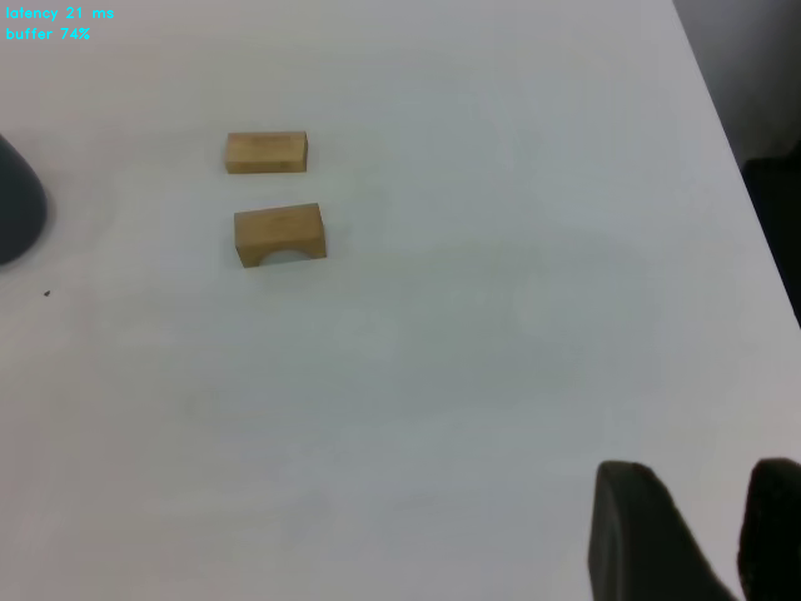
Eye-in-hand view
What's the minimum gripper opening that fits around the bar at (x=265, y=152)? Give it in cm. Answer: 3.0 centimeters
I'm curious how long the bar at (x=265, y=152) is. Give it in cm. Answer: 6.1 centimeters
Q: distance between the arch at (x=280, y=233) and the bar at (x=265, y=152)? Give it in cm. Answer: 8.1 centimeters
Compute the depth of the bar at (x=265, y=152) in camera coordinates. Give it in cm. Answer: 57.0 centimeters
